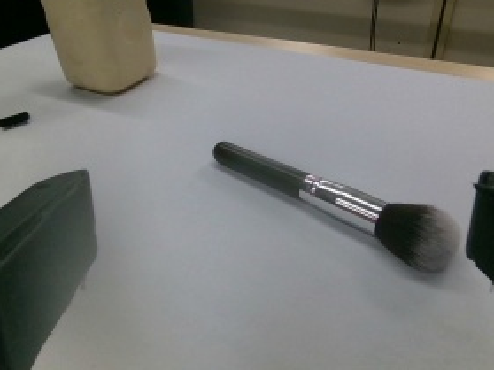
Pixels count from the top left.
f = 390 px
the shiny metal ferrule seen at column 351, row 206 long side (centimetres)	4.9
the shiny metal ferrule seen at column 351, row 206 - width (centimetres)	1.7
the cup seen at column 92, row 0 depth from viewpoint (centimetres)	34.3
